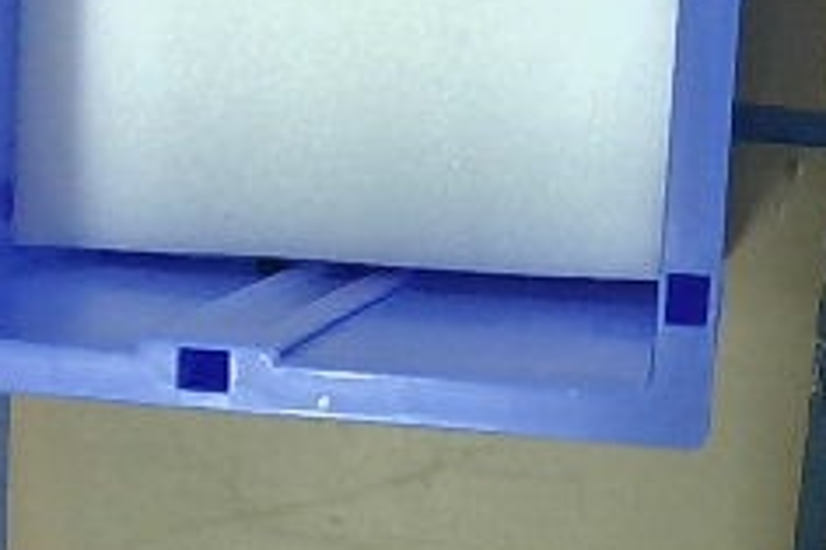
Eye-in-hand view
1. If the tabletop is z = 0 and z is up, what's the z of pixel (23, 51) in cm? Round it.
4 cm
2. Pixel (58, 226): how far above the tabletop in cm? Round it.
4 cm
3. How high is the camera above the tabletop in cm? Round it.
45 cm
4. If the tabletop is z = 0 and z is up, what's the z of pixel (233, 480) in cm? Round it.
0 cm
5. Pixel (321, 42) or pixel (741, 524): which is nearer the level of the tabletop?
pixel (741, 524)
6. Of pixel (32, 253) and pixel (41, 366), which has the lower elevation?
pixel (32, 253)
